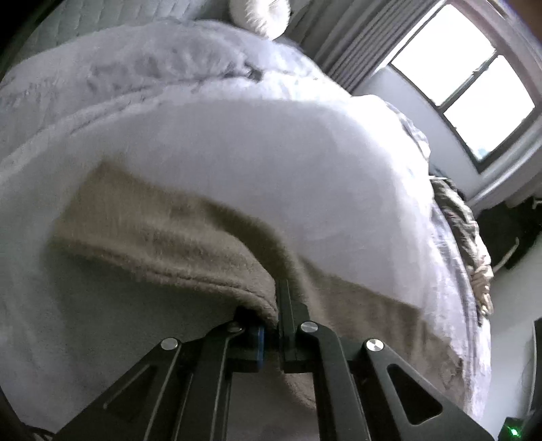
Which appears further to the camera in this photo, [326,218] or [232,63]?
[232,63]

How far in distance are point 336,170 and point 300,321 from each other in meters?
0.266

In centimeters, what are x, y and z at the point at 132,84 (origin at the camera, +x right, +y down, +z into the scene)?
(-20.3, -21.2, 19.8)

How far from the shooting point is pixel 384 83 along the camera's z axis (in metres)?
1.153

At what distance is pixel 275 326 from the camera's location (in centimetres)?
8.5

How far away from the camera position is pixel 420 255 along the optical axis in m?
0.338

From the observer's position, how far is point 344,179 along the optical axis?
29.5cm

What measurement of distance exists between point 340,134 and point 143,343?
45.3 centimetres

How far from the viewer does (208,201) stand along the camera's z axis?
0.163 meters

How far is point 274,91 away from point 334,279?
16.77 inches

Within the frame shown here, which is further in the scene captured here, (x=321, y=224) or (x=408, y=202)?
(x=408, y=202)

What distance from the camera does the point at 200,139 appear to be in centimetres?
20.7

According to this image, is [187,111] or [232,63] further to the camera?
[232,63]

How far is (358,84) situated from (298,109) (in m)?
1.335

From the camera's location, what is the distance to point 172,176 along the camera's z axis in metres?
0.171

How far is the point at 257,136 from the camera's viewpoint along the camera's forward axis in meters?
0.255

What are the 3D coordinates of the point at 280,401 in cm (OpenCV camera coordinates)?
(0.6, 12.2, 11.3)

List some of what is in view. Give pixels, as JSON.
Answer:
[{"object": "bright window", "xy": [467, 71]}]
